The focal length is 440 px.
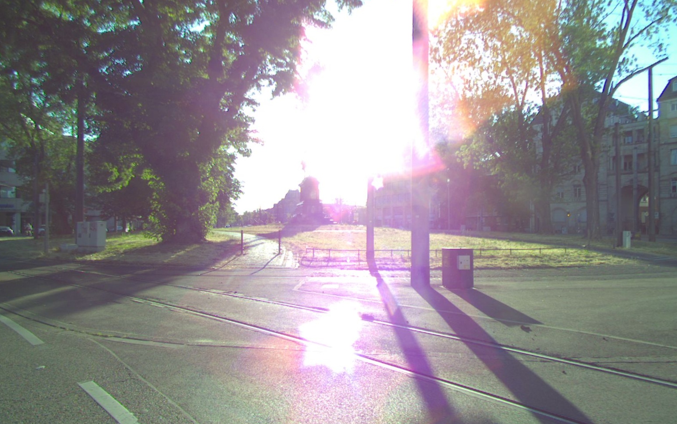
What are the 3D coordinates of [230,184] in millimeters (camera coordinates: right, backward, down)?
(-16985, -69665, -4115)

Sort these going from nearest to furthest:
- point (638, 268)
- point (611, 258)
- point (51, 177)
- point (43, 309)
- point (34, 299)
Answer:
point (43, 309) < point (34, 299) < point (638, 268) < point (611, 258) < point (51, 177)

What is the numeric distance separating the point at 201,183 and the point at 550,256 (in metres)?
15.7

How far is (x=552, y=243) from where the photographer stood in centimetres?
2709

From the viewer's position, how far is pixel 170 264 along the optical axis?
1576 cm

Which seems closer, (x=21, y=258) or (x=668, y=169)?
(x=21, y=258)

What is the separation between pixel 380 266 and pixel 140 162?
41.0 feet

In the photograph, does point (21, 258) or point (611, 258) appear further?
point (21, 258)

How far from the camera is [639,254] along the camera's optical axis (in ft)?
65.7

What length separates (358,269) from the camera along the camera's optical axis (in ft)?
47.9

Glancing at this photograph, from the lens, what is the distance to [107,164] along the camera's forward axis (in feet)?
61.7

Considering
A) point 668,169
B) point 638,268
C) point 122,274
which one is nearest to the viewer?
point 122,274

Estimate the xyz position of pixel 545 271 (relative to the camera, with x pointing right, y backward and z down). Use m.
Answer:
(7.04, -14.79, 1.96)

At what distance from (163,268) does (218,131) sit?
593cm

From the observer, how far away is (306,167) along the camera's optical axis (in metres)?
56.8

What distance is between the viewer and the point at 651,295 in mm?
8687

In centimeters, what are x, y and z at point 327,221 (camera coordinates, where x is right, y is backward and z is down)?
(-136, -5422, 108)

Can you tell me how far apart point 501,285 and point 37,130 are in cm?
4506

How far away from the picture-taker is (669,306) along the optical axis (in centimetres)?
736

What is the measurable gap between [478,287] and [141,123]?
15633 mm

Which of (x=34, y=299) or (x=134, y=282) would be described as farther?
(x=134, y=282)

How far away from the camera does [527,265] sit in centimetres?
1551

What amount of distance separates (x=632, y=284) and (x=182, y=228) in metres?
17.4
